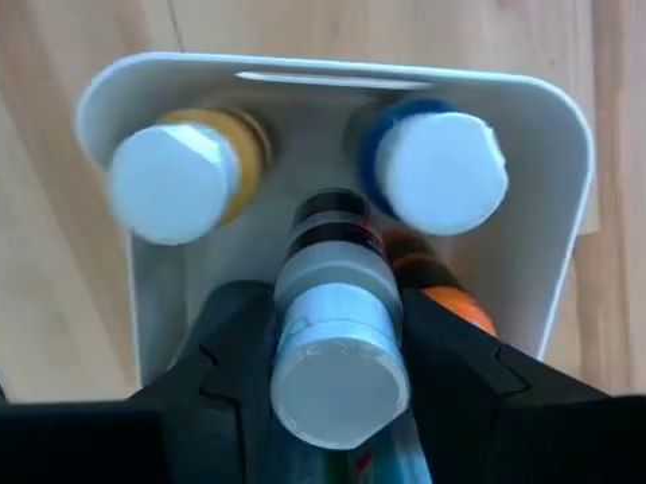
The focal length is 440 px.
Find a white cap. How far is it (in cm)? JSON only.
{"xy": [174, 168], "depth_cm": 9.7}
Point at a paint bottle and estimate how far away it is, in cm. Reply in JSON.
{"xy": [421, 273], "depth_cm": 16.5}
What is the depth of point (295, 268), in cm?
10.5
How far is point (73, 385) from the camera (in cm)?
23.6
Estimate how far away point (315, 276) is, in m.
0.10
